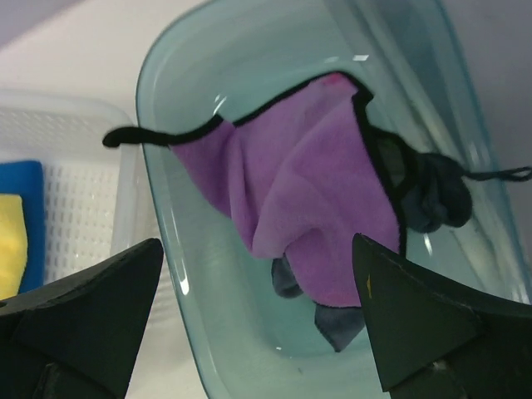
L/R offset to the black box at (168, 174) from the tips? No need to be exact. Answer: I can't find the black box in this picture.
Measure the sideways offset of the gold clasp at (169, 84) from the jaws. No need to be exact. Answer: No gold clasp in view, so I can't say.
